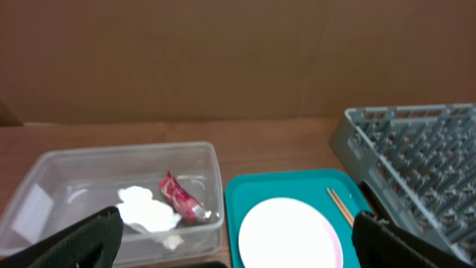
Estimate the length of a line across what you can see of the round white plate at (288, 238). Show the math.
Physical size ~ 18.1 cm
Edges: (239, 232), (335, 232)
Size in the image = 335 - 239 = 96 px
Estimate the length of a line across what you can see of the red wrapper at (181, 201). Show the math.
Physical size ~ 4.1 cm
Edges: (174, 209), (189, 194)
Size in the image = sqrt((189 - 174)**2 + (209 - 194)**2) = 21 px
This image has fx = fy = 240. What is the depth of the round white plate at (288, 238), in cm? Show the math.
Depth = focal length * physical size / size in the image = 240 * 18.1 / 96 = 45.2 cm
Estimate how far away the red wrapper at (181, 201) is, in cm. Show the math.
Depth = focal length * physical size / size in the image = 240 * 4.1 / 21 = 46.9 cm
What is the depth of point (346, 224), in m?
0.492
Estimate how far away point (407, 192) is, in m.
0.443
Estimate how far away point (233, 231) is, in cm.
45.8
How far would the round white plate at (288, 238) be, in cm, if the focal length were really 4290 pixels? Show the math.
Depth = focal length * physical size / size in the image = 4290 * 18.1 / 96 = 808.8 cm
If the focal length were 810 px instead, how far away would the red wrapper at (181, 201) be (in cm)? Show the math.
Depth = focal length * physical size / size in the image = 810 * 4.1 / 21 = 158.1 cm
